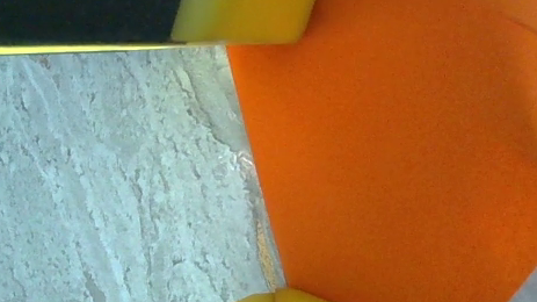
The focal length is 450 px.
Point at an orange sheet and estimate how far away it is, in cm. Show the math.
Pixel: (430, 139)
Opposite edges: (289, 283), (482, 6)
Span in the image = √((482 − 289)² + (283 − 6)²) = 338 px
Real span ≈ 6.3 cm
Depth = focal length × real span ÷ span in the image = 450 × 6.3 ÷ 338 = 8.4 cm
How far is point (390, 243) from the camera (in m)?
0.083
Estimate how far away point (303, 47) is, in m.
0.087
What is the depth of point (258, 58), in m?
0.092
